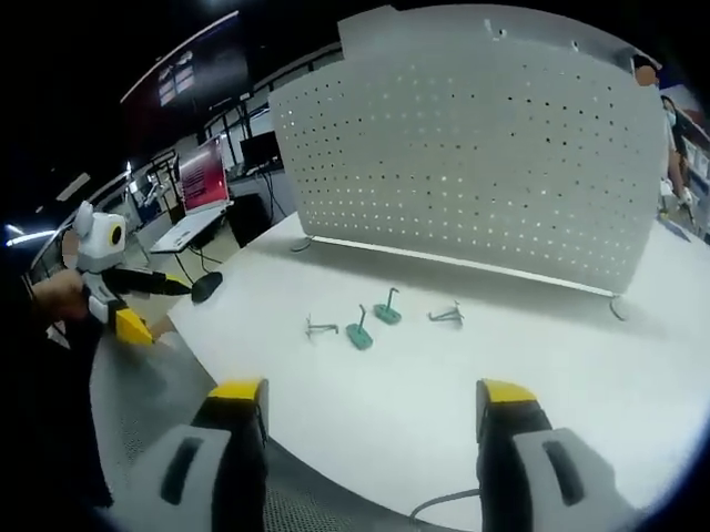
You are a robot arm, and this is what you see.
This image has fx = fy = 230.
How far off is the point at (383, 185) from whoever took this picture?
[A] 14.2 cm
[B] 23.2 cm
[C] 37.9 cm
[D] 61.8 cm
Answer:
[C]
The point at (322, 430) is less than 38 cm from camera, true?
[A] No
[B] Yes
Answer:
[B]
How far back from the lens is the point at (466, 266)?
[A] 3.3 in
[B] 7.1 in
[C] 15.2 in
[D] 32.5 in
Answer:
[C]
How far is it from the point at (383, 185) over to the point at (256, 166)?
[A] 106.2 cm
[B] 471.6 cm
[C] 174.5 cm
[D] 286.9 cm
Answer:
[D]
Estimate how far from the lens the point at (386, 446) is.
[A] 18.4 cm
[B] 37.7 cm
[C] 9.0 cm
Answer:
[A]
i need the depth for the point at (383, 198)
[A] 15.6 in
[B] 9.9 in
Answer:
[A]
